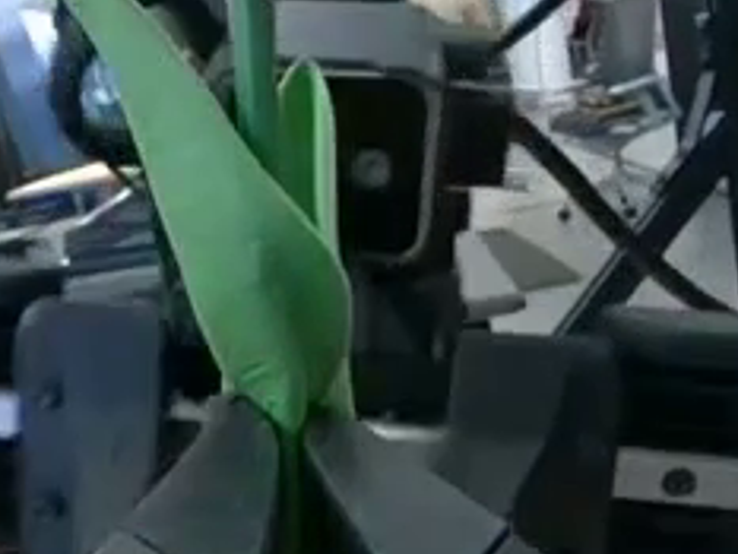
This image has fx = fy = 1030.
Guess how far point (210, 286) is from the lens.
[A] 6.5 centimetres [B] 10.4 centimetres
[B] 10.4 centimetres
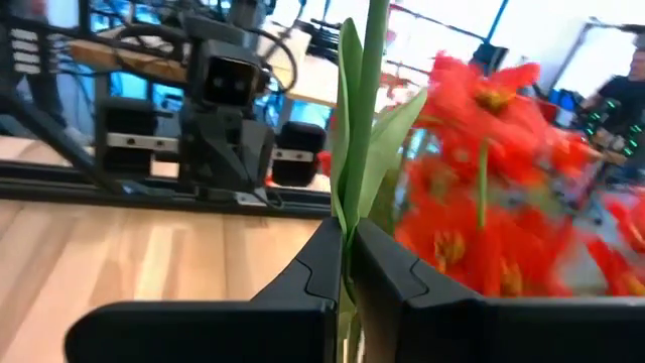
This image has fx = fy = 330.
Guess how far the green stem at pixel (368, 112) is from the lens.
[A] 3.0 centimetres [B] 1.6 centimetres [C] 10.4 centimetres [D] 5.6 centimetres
[C] 10.4 centimetres
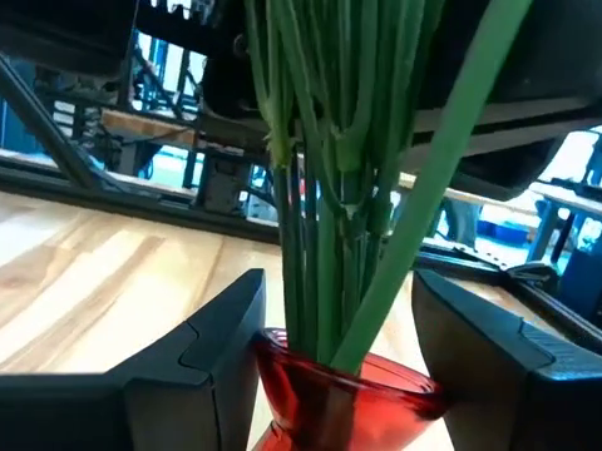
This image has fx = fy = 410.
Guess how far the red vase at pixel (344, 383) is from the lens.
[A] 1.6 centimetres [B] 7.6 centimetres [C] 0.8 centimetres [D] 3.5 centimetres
[B] 7.6 centimetres
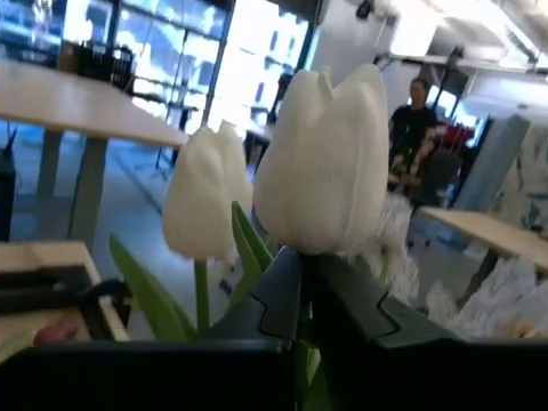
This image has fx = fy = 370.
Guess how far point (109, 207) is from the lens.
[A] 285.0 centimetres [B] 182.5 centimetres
[A] 285.0 centimetres
